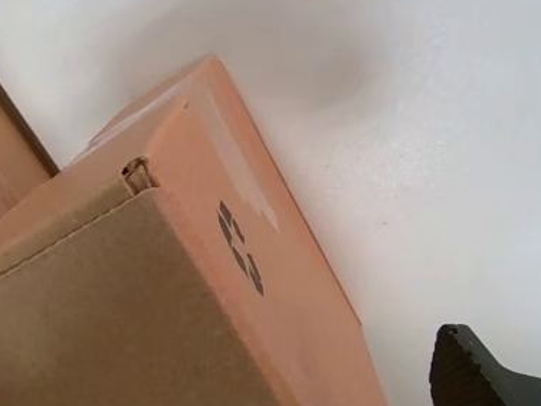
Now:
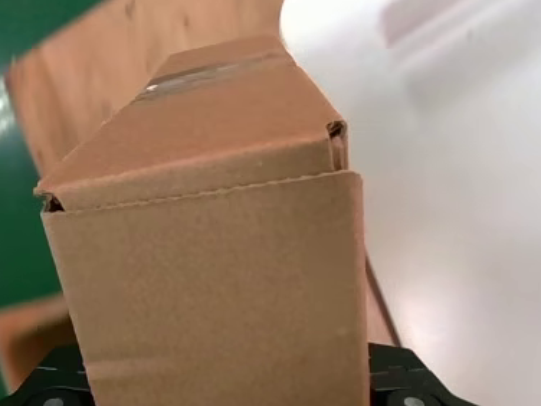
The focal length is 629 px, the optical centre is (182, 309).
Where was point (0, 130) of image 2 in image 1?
out of view
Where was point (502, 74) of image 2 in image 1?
out of view
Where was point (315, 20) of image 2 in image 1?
out of view
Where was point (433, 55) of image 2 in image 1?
out of view
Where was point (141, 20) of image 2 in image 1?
out of view
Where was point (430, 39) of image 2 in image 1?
out of view
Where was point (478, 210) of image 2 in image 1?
out of view
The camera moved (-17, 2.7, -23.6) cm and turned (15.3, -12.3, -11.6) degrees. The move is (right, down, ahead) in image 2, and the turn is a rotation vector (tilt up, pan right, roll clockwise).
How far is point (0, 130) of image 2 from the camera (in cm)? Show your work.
Match in image 1: out of view, so can't triangulate
Depth by eye ≈ 123.5 cm
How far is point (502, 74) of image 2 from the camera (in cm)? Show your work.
Match in image 1: out of view, so can't triangulate
Depth by eye ≈ 51.6 cm
